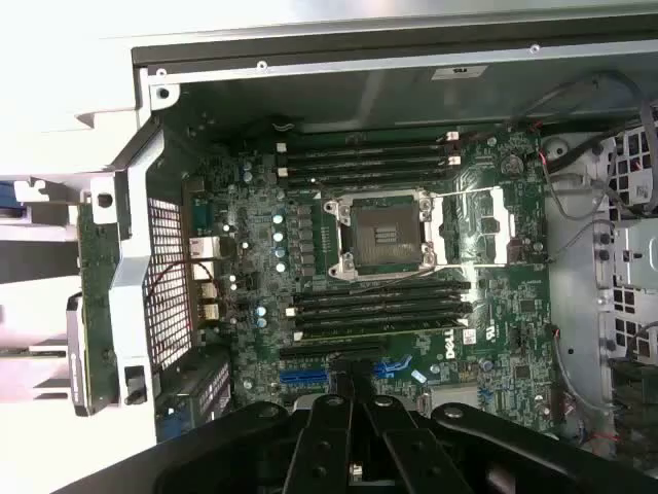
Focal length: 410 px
deeper object, the spot at x=109, y=75 vs the empty CPU socket @ x=382, y=233 ... the empty CPU socket @ x=382, y=233
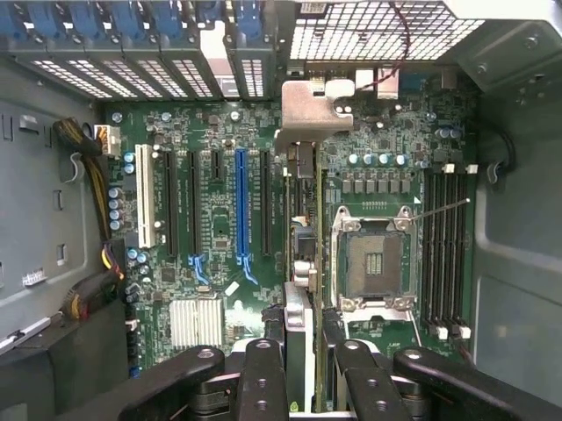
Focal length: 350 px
deeper object, the CPU socket @ x=372, y=260 vs the spot at x=26, y=174 ... the CPU socket @ x=372, y=260
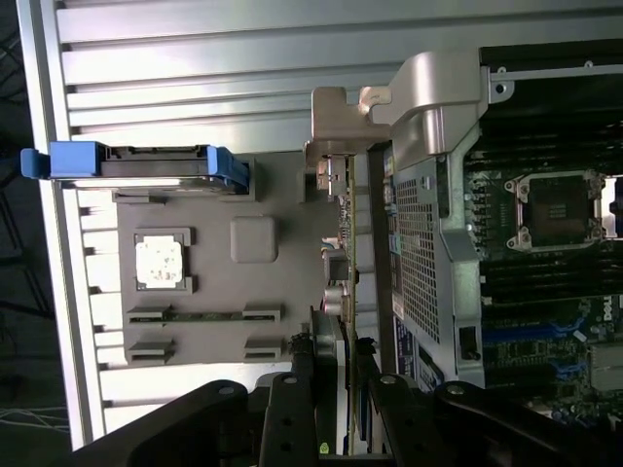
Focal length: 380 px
deeper object, the spot at x=450, y=231 vs the spot at x=55, y=338 ... the spot at x=55, y=338
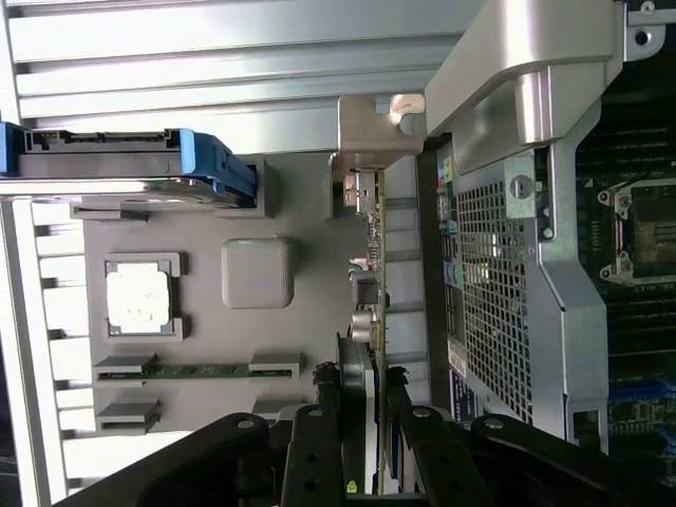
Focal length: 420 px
deeper object, the grey plastic tray @ x=301, y=211 vs the blue clip @ x=217, y=167 ... the grey plastic tray
